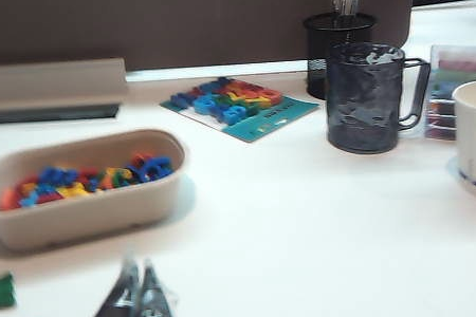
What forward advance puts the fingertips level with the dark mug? 13.5 inches
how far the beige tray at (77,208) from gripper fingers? 12.0 inches
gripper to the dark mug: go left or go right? right
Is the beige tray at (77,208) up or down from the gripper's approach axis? down
